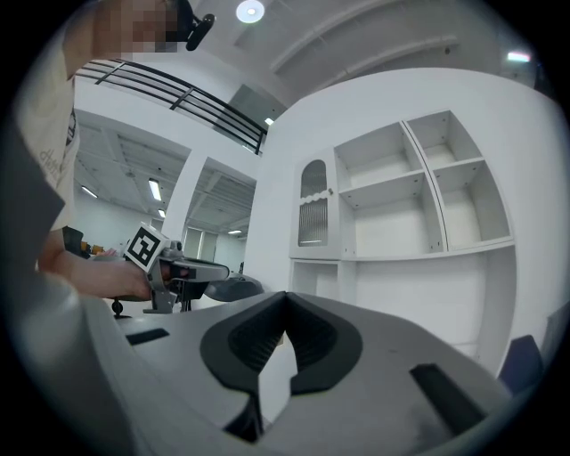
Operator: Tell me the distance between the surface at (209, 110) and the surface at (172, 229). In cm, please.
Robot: 204.5 cm
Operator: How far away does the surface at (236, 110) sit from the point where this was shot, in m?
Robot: 2.030 m
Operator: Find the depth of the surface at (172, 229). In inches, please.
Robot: 44.4 in
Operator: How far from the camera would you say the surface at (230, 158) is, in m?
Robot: 1.707 m
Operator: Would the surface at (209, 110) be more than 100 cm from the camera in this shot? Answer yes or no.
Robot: yes
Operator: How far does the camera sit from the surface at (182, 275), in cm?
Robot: 18.7 cm
